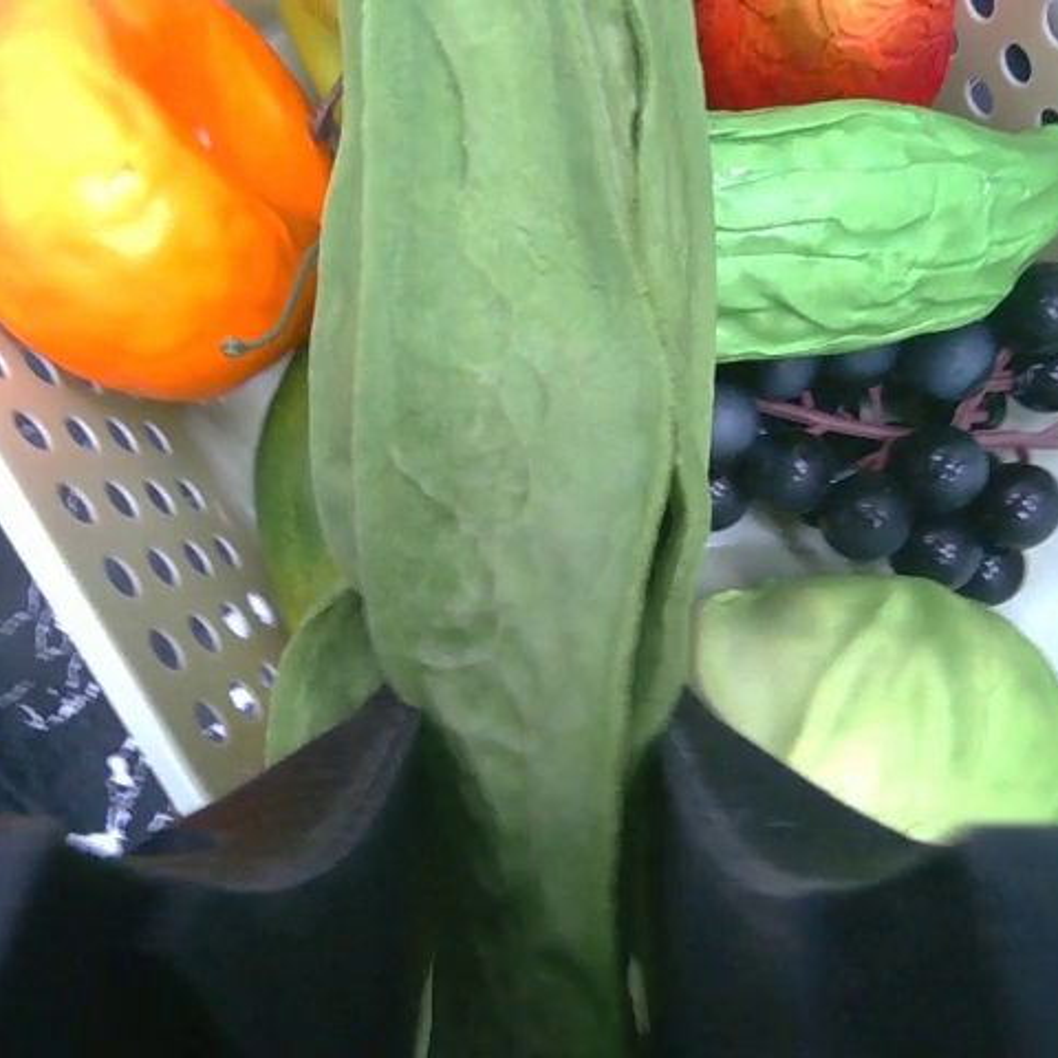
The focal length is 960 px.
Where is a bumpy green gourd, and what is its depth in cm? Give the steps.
Pixel: (891, 208)
Endpoints: (901, 106), (909, 335)
Apparent span = √((909 − 901)² + (335 − 106)²) = 229 px
True span ≈ 3.8 cm
Distance = focal length × true span ÷ apparent span = 960 × 3.8 ÷ 229 = 15.9 cm
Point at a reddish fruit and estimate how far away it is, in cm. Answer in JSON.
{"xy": [794, 54], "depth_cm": 16.8}
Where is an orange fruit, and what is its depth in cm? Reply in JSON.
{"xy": [126, 153], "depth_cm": 15.4}
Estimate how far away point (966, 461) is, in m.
0.19
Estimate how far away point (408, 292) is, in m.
0.10
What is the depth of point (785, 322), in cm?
16.2
